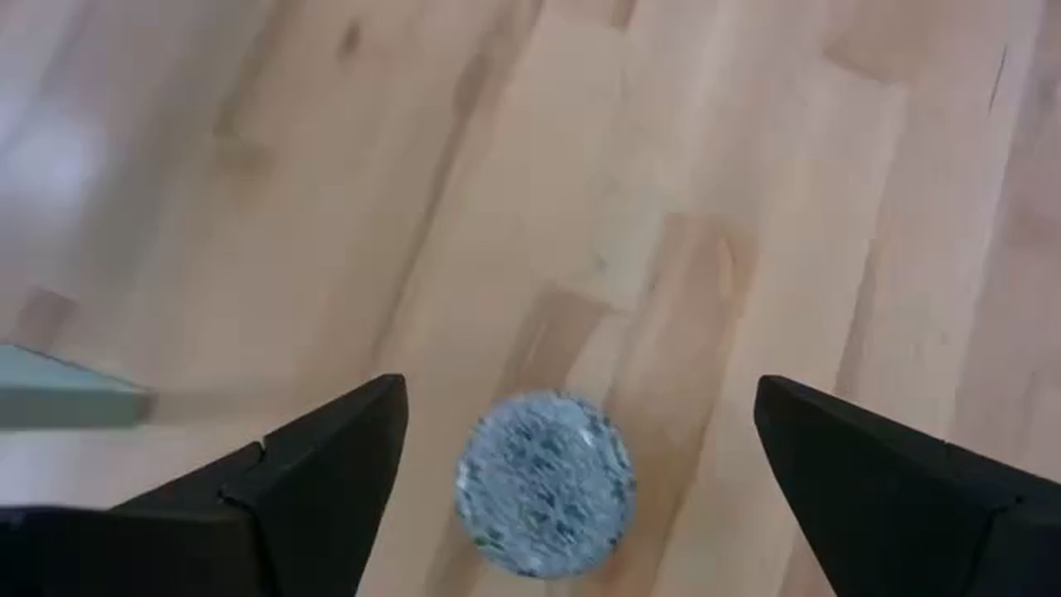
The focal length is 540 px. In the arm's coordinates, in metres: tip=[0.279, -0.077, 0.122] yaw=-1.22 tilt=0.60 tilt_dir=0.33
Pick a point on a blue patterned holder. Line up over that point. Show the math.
Blue patterned holder: at (547, 486)
Where the gripper would land: (562, 416)
Offset right in the image ≈ -0.005 m
Offset up in the image ≈ -0.024 m
Image right, in the arm's axes = (cos(yaw), sin(yaw)) = (cos(-1.22), sin(-1.22)) = (0.344, -0.939)
Image up, in the arm's axes = (-sin(yaw), cos(yaw)) = (0.939, 0.344)
Move = offset right × image right + offset up × image up = -0.005 × (0.344, -0.939) + (-0.024) × (0.939, 0.344) = (-0.024, -0.004) m
Target = tip + move = (0.279, -0.077) + (-0.024, -0.004) = (0.255, -0.081) m
Length of the move = √((-0.024)² + (-0.004)²) = 0.024 m
Lined up before the move (within 0.02 m)? 0.024 ≥ 0.02, so no
